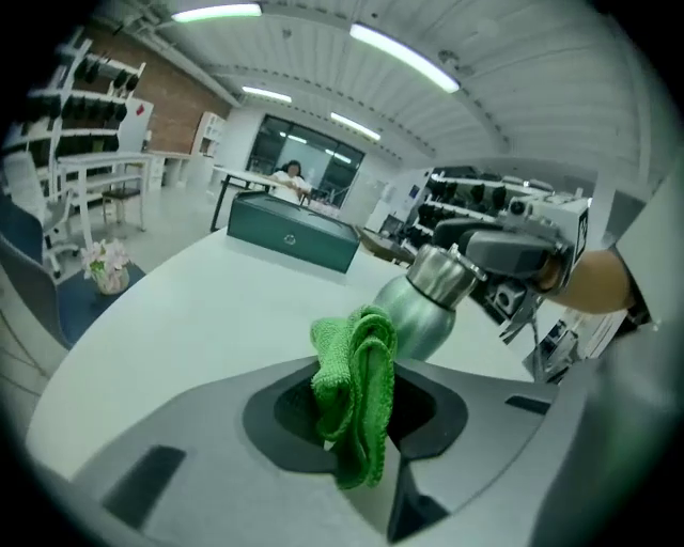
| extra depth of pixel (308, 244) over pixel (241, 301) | 5 inches |
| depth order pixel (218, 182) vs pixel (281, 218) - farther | Pixel (218, 182) |
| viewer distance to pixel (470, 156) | 85 inches |
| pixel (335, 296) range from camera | 10 inches |
